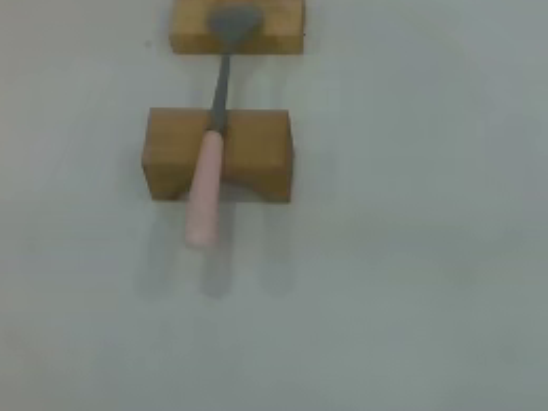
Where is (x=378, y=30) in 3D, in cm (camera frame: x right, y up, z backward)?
(5.0, 8.3, -61.8)

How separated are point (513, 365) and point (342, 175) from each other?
0.118 meters

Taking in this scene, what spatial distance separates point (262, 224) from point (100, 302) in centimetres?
7.7

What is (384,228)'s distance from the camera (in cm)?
55.6

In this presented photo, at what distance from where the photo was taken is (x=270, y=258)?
0.551 m

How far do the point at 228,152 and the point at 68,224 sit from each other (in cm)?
7.8

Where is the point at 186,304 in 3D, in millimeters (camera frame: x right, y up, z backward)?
(-37, -42, -541)

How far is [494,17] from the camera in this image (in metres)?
0.618

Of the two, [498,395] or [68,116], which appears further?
[68,116]

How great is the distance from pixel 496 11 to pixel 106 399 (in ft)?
0.868

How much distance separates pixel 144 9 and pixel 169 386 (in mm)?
203

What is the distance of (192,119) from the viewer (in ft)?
1.835

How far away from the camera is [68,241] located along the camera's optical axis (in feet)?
1.845

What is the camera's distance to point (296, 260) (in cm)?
55.0

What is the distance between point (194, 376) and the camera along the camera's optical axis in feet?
1.711

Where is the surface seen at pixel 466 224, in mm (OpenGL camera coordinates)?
(84, -8, -554)

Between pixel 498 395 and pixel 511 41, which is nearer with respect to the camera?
pixel 498 395

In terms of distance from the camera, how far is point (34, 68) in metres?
0.617

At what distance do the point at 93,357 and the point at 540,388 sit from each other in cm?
18.3

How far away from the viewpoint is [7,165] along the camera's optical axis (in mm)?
587
